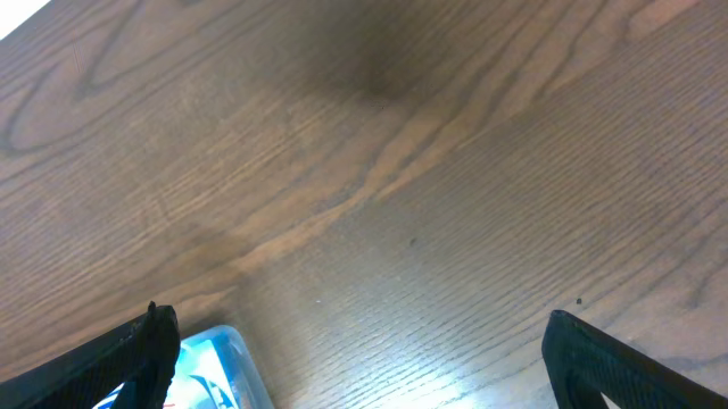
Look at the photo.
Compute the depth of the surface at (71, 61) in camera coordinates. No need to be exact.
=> ~14 inches
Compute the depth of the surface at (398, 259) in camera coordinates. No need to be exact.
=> ~12 inches
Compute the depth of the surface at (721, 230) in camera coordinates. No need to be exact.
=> ~10 inches
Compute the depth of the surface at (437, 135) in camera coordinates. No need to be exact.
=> ~11 inches
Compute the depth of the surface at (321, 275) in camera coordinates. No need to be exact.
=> ~12 inches
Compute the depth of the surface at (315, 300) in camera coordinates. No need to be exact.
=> ~12 inches
